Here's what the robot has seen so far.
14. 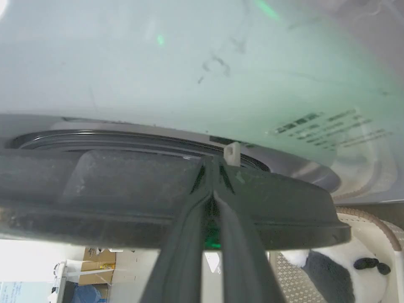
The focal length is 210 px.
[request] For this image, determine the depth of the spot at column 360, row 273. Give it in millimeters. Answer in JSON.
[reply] {"result_mm": 351}
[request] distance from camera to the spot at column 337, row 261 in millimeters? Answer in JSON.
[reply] {"result_mm": 383}
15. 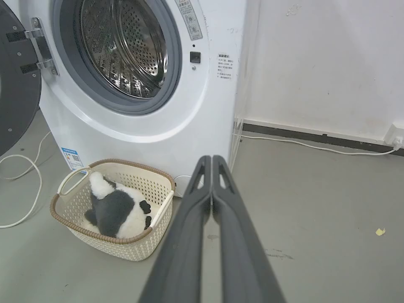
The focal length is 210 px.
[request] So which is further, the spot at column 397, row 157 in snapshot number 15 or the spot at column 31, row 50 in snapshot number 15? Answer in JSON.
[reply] {"result": "spot at column 397, row 157 in snapshot number 15"}
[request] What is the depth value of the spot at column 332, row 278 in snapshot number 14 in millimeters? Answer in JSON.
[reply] {"result_mm": 385}
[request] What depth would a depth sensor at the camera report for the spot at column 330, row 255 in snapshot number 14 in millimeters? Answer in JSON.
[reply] {"result_mm": 397}
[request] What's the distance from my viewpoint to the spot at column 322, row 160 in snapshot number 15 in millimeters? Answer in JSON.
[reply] {"result_mm": 901}
